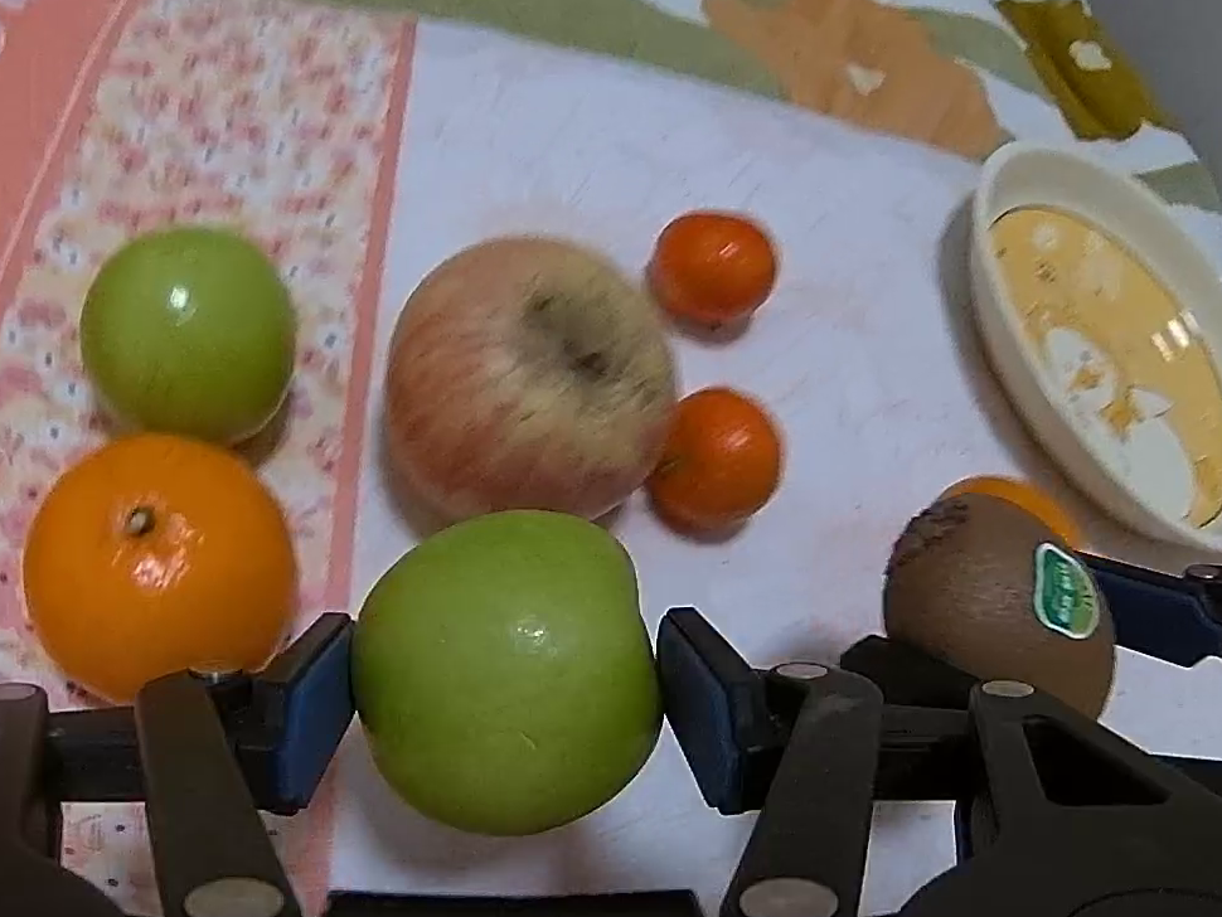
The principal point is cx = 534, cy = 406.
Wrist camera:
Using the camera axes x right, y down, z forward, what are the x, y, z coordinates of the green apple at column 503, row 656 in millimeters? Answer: (-1, 31, 125)
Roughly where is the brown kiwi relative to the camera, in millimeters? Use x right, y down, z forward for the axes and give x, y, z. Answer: (86, 29, 161)
